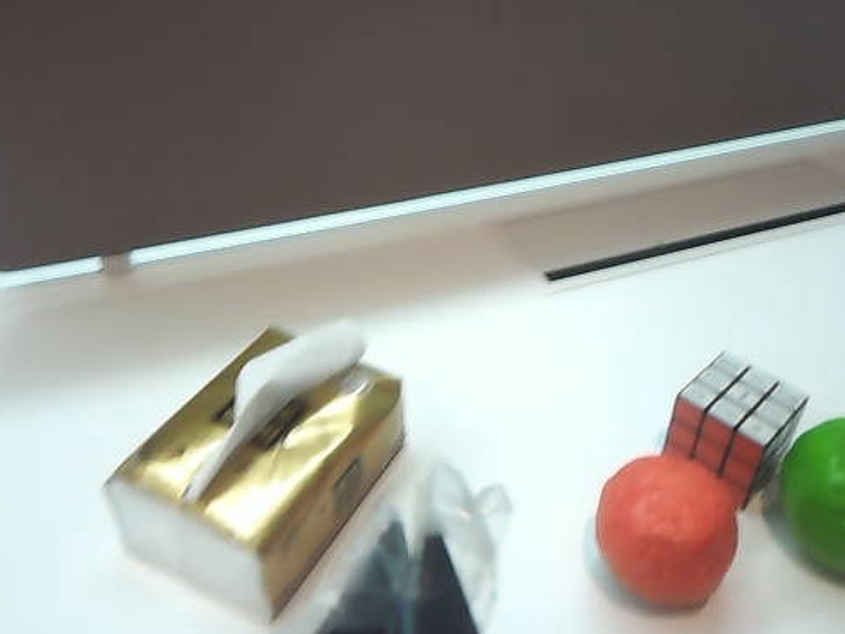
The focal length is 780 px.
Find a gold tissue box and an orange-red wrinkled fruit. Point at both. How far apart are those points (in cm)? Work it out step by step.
Gold tissue box: pixel (249, 542), depth ~ 36.5 cm
Orange-red wrinkled fruit: pixel (667, 521), depth ~ 37.9 cm
Offset across the image ~ 19.9 cm
Depth offset = 37.9 - 36.5 = 1.4 cm
Straight-line distance = sqrt(offset across the image**2 + depth offset**2) = sqrt(19.9**2 + 1.4**2) = 19.9 cm
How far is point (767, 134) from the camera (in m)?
0.849
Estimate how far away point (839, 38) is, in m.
0.812
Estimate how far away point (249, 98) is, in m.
0.574
